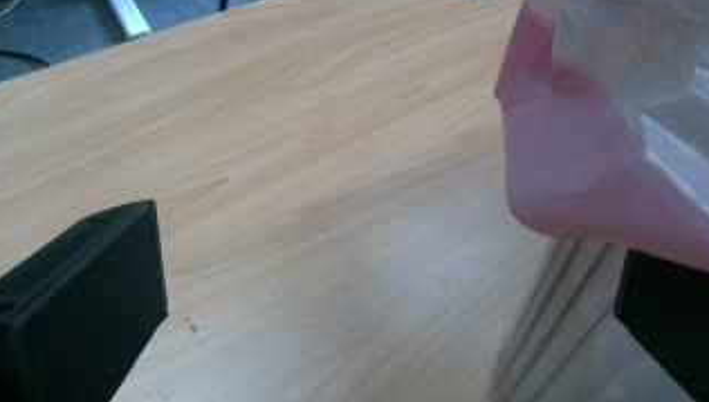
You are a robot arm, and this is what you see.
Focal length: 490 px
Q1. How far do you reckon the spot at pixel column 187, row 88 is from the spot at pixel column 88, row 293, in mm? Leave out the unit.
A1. 350

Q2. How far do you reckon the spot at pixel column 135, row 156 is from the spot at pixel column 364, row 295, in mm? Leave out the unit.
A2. 193

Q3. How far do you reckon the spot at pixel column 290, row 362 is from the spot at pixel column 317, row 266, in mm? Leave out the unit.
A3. 59

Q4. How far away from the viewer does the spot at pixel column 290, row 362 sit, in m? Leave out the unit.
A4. 0.25

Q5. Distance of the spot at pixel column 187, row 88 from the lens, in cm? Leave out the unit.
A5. 39

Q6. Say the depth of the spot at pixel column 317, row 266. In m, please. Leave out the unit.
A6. 0.29

